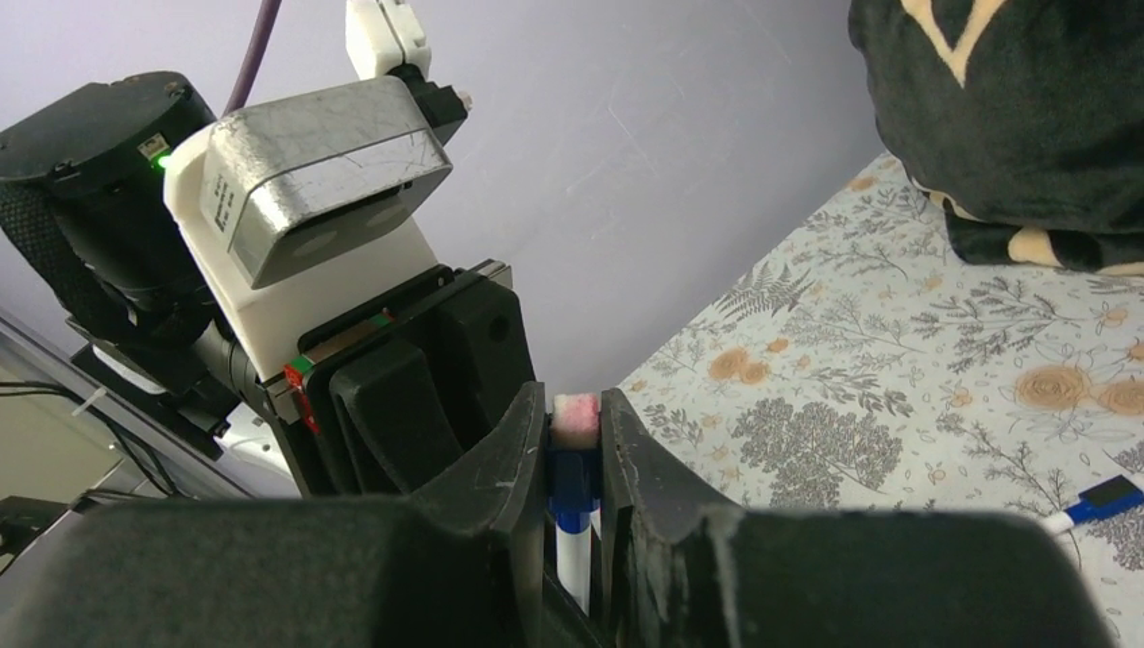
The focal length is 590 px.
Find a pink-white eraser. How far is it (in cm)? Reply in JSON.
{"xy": [575, 417], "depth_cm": 12.4}
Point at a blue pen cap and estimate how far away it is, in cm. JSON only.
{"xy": [572, 483], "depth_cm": 12.5}
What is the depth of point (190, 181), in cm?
11.6
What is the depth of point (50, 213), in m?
0.157
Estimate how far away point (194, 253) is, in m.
0.128
